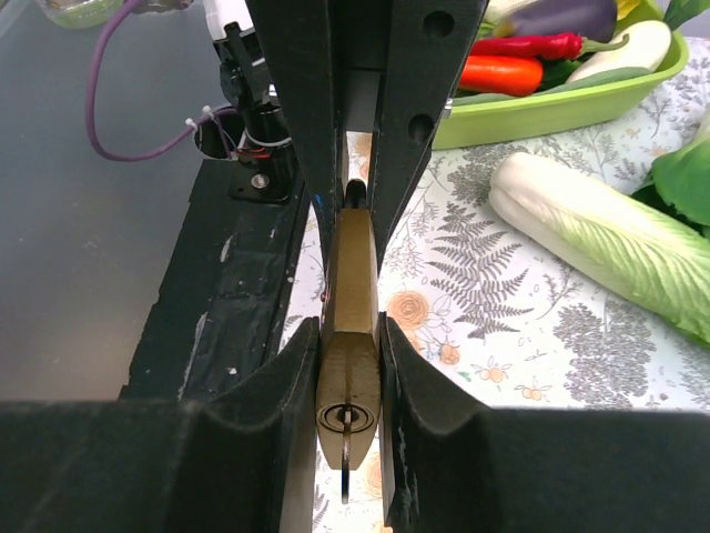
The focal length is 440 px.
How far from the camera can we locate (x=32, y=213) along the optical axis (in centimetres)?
48.4

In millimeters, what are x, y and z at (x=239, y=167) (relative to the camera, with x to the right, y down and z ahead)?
(-134, -120, 500)

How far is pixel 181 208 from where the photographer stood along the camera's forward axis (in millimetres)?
482

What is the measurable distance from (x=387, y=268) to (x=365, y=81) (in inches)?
11.54

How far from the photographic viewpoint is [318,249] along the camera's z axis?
450 millimetres

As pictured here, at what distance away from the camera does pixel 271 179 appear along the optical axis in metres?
0.49

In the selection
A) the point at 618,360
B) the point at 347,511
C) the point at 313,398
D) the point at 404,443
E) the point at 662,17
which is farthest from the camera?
the point at 662,17

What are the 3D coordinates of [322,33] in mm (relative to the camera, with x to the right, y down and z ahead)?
(-9, -63, 115)

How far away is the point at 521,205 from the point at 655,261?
0.12 m

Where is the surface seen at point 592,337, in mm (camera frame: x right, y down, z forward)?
(219, 61, 400)

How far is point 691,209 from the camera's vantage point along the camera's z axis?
38.8 cm

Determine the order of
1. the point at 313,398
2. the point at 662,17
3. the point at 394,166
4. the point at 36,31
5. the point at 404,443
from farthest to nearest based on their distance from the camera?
the point at 36,31, the point at 662,17, the point at 394,166, the point at 313,398, the point at 404,443

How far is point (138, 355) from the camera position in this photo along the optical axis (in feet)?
1.31

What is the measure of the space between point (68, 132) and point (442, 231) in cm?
48.0

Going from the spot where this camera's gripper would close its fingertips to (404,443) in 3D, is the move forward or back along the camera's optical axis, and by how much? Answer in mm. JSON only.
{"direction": "back", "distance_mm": 68}

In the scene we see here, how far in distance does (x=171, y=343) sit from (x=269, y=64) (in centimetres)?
34.0

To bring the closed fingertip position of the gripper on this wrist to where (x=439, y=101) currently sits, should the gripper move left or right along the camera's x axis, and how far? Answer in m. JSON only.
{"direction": "right", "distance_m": 0.026}

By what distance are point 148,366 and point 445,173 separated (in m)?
0.37

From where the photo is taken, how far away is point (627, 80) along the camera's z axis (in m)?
0.45

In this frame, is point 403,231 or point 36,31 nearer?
point 403,231

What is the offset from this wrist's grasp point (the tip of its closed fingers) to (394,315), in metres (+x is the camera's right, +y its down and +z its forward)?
(0.038, 0.023, 0.264)

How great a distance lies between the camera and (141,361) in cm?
39.7

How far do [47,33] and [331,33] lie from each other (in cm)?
75.4

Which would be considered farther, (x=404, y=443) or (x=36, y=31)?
(x=36, y=31)

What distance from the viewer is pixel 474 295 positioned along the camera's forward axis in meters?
0.42

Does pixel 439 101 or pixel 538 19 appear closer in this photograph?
pixel 439 101

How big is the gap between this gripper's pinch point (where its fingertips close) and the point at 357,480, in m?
0.25
